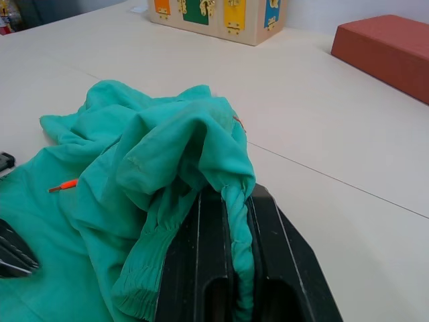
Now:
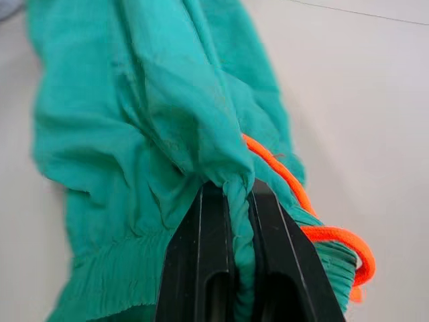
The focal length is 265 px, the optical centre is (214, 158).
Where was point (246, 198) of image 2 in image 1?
on the gripper
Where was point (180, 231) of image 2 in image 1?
on the gripper
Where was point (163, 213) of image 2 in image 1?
moved
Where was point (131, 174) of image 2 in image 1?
moved
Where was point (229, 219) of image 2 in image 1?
on the gripper
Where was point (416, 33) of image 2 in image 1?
[374, 209]
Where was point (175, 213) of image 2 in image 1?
moved
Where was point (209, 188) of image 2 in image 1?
on the gripper
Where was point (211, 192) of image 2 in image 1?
on the gripper
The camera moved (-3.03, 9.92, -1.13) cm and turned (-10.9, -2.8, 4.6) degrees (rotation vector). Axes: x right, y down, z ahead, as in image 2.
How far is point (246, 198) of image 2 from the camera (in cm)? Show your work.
In image 1: it moves with the camera, so can't triangulate
Estimated depth ≈ 7.1 cm
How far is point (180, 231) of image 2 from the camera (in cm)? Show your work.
In image 1: it moves with the camera, so can't triangulate
Estimated depth ≈ 6.4 cm
